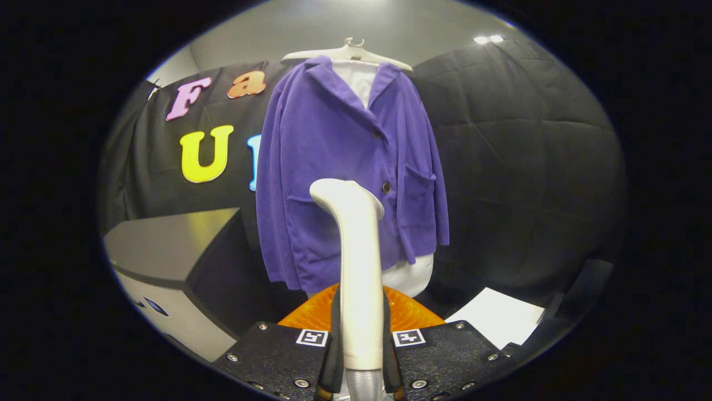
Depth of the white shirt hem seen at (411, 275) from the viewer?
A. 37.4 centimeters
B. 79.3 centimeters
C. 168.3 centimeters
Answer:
A. 37.4 centimeters
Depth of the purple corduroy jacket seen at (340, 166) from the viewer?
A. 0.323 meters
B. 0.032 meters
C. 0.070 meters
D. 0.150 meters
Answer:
A. 0.323 meters
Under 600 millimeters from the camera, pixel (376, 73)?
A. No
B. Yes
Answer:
B. Yes
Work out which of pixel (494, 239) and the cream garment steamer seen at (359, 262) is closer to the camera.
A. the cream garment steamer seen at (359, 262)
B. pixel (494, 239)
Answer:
A. the cream garment steamer seen at (359, 262)
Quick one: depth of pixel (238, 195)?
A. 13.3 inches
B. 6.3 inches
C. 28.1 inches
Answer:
C. 28.1 inches
